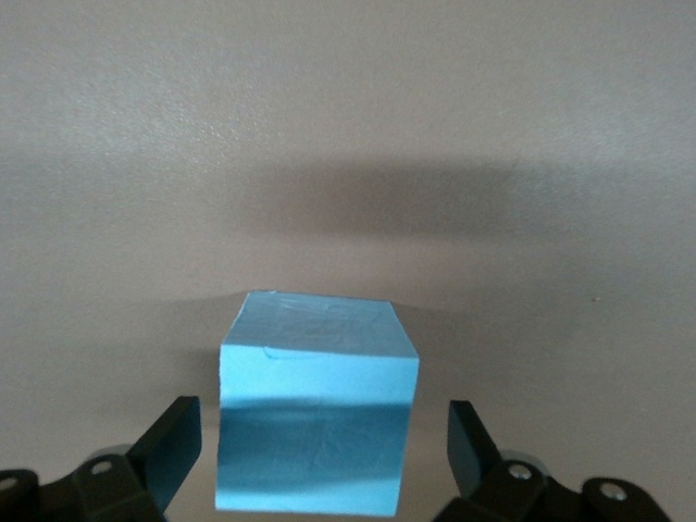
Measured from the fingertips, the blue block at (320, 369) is 5.4 centimeters away.
